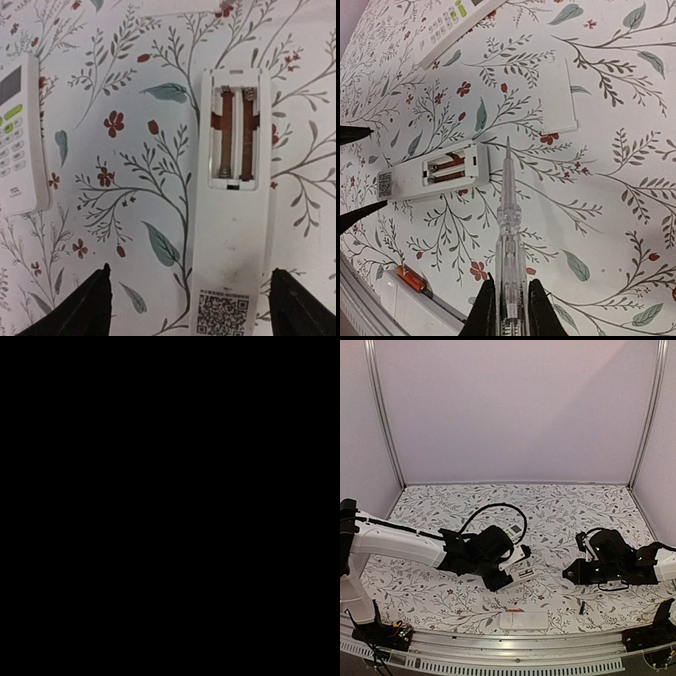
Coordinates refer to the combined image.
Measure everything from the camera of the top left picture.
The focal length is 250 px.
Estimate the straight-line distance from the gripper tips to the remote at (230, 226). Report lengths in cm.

Approximately 3.4 cm.

